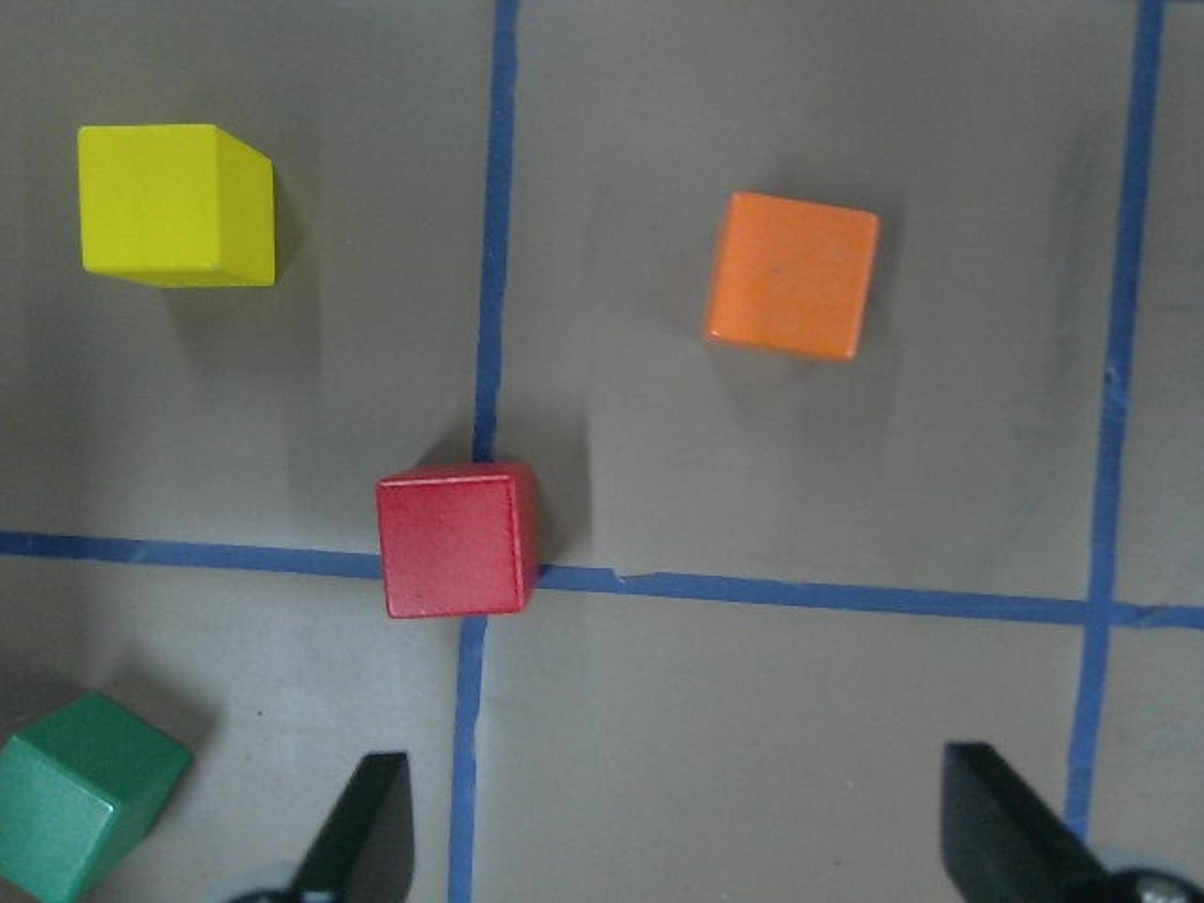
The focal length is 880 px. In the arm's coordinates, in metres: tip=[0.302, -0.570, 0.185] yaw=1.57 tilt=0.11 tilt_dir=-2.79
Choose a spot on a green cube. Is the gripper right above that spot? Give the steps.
Green cube: pixel (89, 776)
Going straight down, the gripper lands at: (657, 594)
Gap right in the image ≈ -0.207 m
Gap up in the image ≈ -0.055 m
Image right, in the arm's axes = (cos(yaw), sin(yaw)) = (cos(1.57), sin(1.57)) = (0.001, 1.000)
Image up, in the arm's axes = (-sin(yaw), cos(yaw)) = (-1.000, 0.001)
Move = gap right × image right + gap up × image up = -0.207 × (0.001, 1.000) + (-0.055) × (-1.000, 0.001) = (0.055, -0.207) m
Target = tip + move = (0.302, -0.570) + (0.055, -0.207) = (0.357, -0.777) m
Distance to move = √(0.055² + (-0.207)²) = 0.214 m
Lined up (within 0.02 m)? 0.214 ≥ 0.02, so no
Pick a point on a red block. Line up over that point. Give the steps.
Red block: pixel (458, 525)
Going straight down, the gripper lands at: (657, 594)
Gap right in the image ≈ -0.067 m
Gap up in the image ≈ 0.034 m
Image right, in the arm's axes = (cos(yaw), sin(yaw)) = (cos(1.57), sin(1.57)) = (0.001, 1.000)
Image up, in the arm's axes = (-sin(yaw), cos(yaw)) = (-1.000, 0.001)
Move = gap right × image right + gap up × image up = -0.067 × (0.001, 1.000) + 0.034 × (-1.000, 0.001) = (-0.034, -0.067) m
Target = tip + move = (0.302, -0.570) + (-0.034, -0.067) = (0.268, -0.637) m
Distance to move = √((-0.034)² + (-0.067)²) = 0.075 m
Lined up before moving (within 0.02 m)? 0.075 ≥ 0.02, so no
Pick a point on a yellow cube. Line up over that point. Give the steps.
Yellow cube: pixel (177, 215)
Going straight down, the gripper lands at: (657, 594)
Gap right in the image ≈ -0.158 m
Gap up in the image ≈ 0.141 m
Image right, in the arm's axes = (cos(yaw), sin(yaw)) = (cos(1.57), sin(1.57)) = (0.001, 1.000)
Image up, in the arm's axes = (-sin(yaw), cos(yaw)) = (-1.000, 0.001)
Move = gap right × image right + gap up × image up = -0.158 × (0.001, 1.000) + 0.141 × (-1.000, 0.001) = (-0.141, -0.158) m
Target = tip + move = (0.302, -0.570) + (-0.141, -0.158) = (0.161, -0.728) m
Distance to move = √((-0.141)² + (-0.158)²) = 0.212 m
Lined up before moving (within 0.02 m)? 0.212 ≥ 0.02, so no
